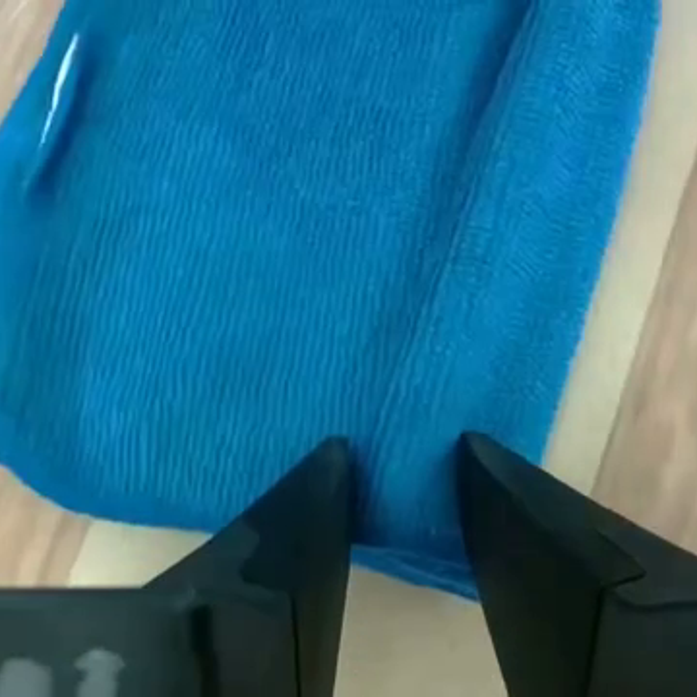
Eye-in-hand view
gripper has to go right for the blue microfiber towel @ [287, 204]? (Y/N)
N

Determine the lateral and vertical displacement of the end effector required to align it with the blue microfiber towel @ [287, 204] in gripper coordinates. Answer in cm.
left: 2.1 / up: 4.1

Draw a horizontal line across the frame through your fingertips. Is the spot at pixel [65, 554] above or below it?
below

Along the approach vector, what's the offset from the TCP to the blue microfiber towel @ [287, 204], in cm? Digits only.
2.8

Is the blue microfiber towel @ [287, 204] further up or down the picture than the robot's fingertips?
up

